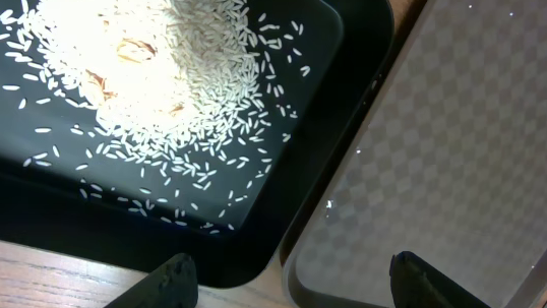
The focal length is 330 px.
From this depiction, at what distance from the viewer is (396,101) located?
22.9 centimetres

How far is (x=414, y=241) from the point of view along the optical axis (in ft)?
0.918

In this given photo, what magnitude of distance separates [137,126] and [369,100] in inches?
5.75

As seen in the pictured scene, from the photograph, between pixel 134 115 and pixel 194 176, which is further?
pixel 194 176

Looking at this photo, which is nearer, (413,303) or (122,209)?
(413,303)

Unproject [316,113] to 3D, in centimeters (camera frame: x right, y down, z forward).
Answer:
(2.8, -2.6, 21.0)

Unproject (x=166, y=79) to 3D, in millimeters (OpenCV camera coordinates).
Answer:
(-60, -42, 188)

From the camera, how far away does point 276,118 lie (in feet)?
0.694

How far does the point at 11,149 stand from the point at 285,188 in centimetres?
15.3

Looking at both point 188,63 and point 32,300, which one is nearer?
point 188,63

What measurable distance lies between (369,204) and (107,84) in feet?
0.641

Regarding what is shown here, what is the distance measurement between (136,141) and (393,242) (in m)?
0.214

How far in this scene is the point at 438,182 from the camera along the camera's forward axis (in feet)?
0.867

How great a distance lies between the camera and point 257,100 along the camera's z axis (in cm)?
20.5

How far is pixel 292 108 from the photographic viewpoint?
212mm

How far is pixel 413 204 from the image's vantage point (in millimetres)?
265

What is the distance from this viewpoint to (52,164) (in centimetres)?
19.0

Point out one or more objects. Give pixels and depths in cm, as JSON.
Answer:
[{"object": "brown tray", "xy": [473, 152], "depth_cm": 26.3}, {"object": "black tray", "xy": [24, 203], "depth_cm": 18.1}]
